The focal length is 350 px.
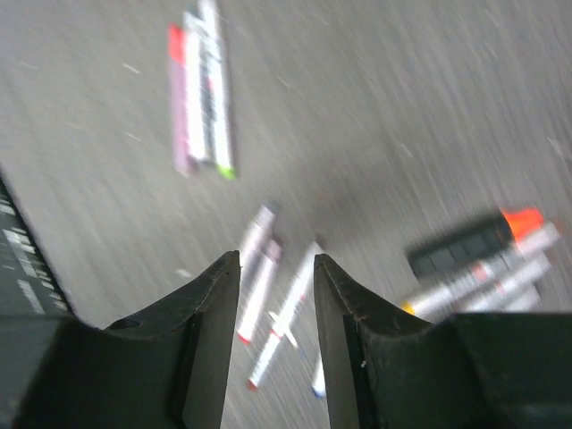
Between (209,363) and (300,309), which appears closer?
(209,363)

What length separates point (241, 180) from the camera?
264mm

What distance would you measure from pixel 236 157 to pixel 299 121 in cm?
5.4

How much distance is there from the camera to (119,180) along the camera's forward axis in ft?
0.88

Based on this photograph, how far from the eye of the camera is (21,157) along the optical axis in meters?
0.27

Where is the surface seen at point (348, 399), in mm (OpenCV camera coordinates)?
(14, 38, 74)

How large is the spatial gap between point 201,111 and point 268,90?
0.05 m

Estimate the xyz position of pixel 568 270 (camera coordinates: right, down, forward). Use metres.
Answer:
(0.220, 0.040, 0.266)

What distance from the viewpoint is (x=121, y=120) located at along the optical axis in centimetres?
26.1

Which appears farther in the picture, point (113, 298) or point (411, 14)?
point (113, 298)

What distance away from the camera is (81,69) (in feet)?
0.84

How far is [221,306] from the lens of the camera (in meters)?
0.10

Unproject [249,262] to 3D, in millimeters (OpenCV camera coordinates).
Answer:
(-24, 34, 270)

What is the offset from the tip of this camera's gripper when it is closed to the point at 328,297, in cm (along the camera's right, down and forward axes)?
(1.6, 0.5, -4.9)

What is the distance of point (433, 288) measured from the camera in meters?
0.27

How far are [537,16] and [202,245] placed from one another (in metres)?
0.29

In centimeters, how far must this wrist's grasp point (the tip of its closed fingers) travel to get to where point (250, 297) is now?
13.4

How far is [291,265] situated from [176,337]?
8.32 inches

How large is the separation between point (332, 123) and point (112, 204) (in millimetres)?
178

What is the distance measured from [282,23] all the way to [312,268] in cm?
17.9

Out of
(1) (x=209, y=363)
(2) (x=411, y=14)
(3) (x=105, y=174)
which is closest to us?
(1) (x=209, y=363)

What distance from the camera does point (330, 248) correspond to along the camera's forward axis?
0.27 meters

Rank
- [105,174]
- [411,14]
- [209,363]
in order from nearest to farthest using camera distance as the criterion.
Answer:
1. [209,363]
2. [411,14]
3. [105,174]

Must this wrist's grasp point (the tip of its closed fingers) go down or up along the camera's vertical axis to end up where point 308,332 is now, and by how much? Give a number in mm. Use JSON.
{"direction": "down", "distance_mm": 72}

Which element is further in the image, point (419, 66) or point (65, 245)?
point (65, 245)

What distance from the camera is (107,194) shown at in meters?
0.27

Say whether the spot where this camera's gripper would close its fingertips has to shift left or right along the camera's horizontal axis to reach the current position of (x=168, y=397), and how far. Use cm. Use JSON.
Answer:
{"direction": "left", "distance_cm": 1.8}
